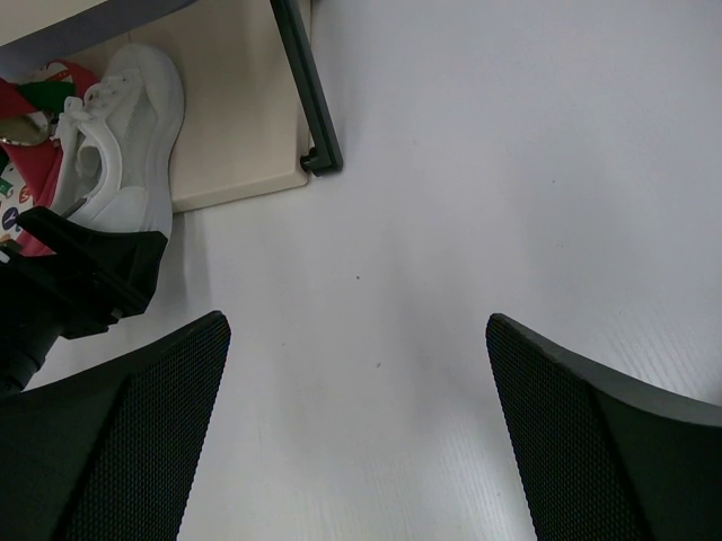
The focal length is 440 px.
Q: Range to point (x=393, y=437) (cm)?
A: About 31.6 cm.
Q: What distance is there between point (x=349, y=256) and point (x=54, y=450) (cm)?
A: About 30.4 cm.
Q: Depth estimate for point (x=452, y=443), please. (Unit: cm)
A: About 30.1 cm.
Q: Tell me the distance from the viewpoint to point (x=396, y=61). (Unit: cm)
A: About 40.0 cm.
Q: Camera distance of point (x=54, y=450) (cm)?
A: About 6.7 cm.
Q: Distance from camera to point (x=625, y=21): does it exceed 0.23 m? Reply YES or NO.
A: YES.
